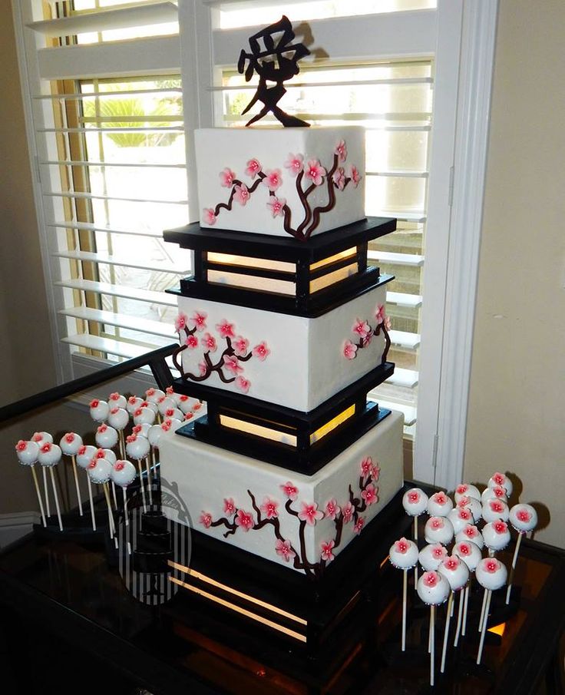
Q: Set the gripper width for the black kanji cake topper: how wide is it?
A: 0.08 metres
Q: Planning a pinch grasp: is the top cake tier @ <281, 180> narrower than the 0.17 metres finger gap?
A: yes
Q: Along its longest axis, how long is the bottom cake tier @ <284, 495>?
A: About 0.31 metres, I think.
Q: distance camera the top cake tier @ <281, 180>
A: Depth: 1.28 metres.
